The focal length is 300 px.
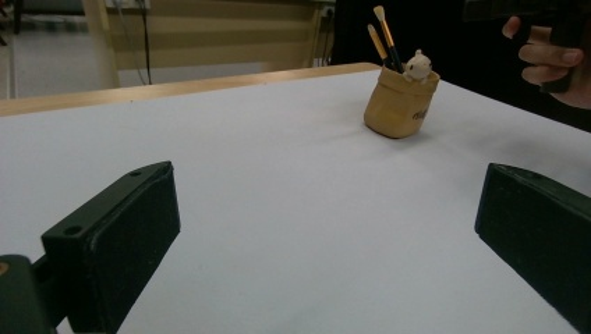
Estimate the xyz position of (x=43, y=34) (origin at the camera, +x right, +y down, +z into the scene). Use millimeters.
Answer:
(-2277, -1207, 2719)

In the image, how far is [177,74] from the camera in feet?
5.310

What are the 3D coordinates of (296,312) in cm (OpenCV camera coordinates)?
(0.0, 8.5, 17.6)

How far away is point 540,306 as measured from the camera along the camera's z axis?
204 mm

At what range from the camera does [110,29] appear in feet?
4.241

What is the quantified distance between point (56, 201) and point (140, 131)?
0.115 metres

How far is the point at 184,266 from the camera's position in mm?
191

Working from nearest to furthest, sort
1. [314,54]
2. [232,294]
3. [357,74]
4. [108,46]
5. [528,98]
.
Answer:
[232,294], [357,74], [528,98], [108,46], [314,54]

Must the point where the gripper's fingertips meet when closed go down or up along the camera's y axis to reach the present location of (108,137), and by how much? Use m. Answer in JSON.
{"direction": "up", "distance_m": 0.032}

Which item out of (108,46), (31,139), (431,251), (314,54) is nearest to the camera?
(431,251)

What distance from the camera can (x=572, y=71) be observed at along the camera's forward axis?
32.6 centimetres

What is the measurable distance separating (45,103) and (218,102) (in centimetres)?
21.3

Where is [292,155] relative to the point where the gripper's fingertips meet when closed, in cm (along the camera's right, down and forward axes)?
(-1.3, -1.5, 20.9)

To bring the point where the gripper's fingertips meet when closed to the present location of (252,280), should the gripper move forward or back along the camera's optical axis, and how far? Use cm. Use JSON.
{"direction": "forward", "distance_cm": 7.8}

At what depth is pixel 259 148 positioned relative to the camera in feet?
1.059

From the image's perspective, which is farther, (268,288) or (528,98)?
(528,98)

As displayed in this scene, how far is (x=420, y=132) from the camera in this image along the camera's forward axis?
41.3 centimetres

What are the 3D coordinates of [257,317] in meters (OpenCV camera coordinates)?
(-0.022, 0.085, 0.170)

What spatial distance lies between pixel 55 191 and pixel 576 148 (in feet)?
2.046

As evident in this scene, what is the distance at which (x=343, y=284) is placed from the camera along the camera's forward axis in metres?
0.197

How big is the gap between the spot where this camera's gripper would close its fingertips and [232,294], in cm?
11.2

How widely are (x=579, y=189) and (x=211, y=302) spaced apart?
409 mm

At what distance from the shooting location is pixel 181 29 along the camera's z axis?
145.5 cm

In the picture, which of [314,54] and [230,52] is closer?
[230,52]

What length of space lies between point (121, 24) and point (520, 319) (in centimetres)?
159.7

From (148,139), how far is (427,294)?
0.283 metres
